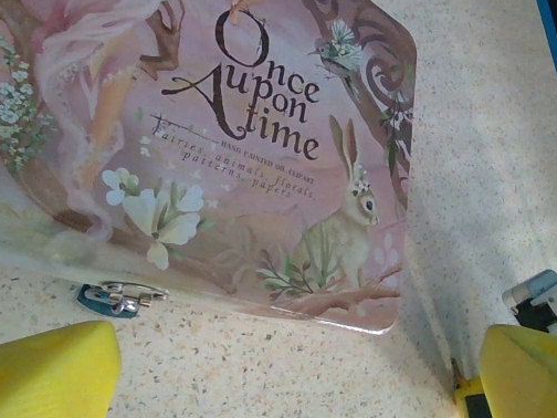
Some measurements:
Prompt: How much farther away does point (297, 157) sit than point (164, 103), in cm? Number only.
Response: 3.0

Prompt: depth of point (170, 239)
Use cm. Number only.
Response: 15.0

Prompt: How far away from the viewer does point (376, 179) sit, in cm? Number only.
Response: 21.3

